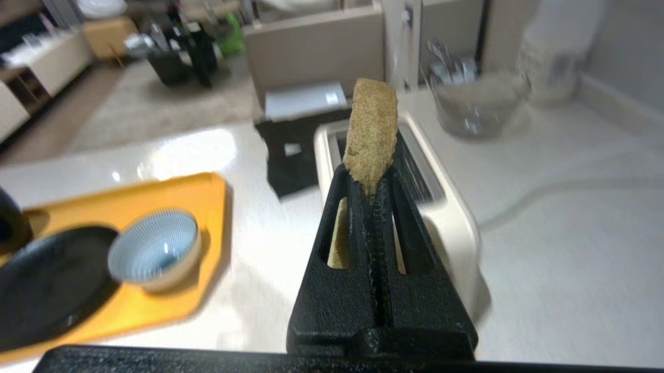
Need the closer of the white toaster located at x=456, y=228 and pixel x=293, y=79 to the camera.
the white toaster located at x=456, y=228
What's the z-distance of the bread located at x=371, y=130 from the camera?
12.0 centimetres
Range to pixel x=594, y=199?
49.2 centimetres
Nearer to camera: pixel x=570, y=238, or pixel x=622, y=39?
pixel x=570, y=238
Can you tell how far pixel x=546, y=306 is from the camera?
38.4 centimetres
